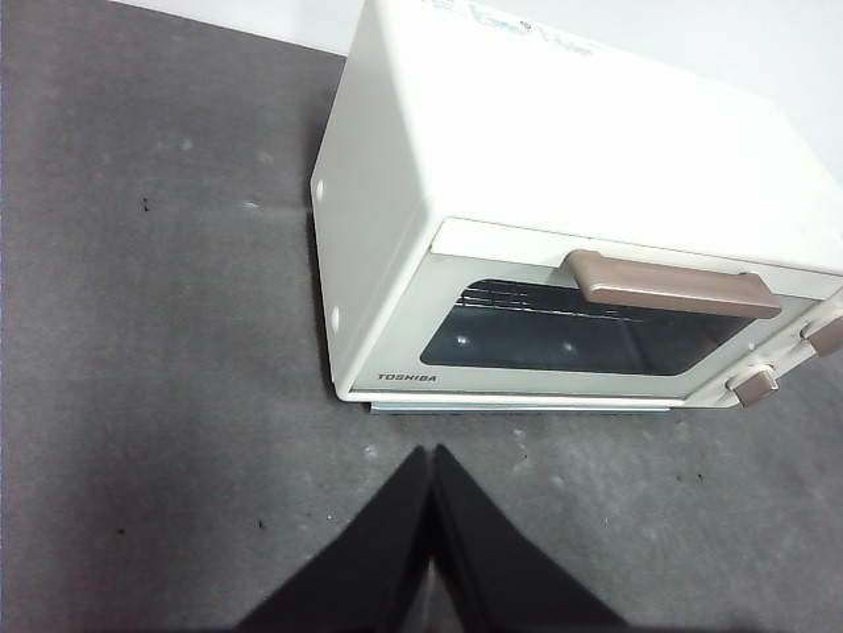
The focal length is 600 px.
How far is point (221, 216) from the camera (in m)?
0.484
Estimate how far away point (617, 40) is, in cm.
71.1
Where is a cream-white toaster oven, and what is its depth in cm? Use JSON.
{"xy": [567, 223], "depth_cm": 29.1}
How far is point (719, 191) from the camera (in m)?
0.371
